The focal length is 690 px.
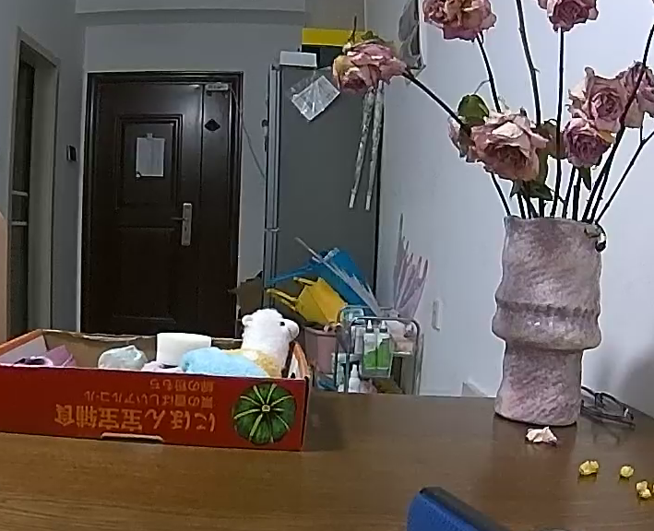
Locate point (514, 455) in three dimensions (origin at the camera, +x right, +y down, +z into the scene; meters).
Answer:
(0.195, 0.186, 0.661)

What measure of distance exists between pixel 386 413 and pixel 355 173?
2.67 metres

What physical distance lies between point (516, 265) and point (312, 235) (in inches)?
102.26

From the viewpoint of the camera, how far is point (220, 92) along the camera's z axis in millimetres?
5029

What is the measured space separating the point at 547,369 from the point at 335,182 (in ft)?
8.73

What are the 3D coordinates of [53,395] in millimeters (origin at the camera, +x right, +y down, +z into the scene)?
(-256, 121, 602)

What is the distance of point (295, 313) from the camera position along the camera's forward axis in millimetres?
3183

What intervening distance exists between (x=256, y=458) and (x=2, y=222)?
1.591 ft

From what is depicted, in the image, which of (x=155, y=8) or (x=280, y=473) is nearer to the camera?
(x=280, y=473)

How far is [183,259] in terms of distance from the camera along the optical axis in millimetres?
5063

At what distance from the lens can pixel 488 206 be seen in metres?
1.73

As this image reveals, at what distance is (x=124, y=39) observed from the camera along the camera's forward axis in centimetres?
488.6

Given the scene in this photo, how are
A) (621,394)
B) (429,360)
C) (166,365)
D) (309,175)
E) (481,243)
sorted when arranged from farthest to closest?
1. (309,175)
2. (429,360)
3. (481,243)
4. (621,394)
5. (166,365)

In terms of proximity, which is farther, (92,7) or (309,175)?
(92,7)

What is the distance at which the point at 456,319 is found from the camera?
1.98 meters

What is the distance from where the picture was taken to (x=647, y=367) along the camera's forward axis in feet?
2.95

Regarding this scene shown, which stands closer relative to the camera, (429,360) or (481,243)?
(481,243)

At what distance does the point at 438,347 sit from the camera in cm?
215.0

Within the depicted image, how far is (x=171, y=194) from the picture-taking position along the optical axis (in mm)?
5031

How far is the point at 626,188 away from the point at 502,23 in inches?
30.22

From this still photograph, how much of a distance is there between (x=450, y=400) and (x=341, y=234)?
2.53 metres

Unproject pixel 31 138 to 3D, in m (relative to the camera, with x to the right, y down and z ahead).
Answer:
(-1.884, -0.861, 4.137)

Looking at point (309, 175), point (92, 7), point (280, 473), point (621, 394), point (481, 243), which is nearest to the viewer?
point (280, 473)
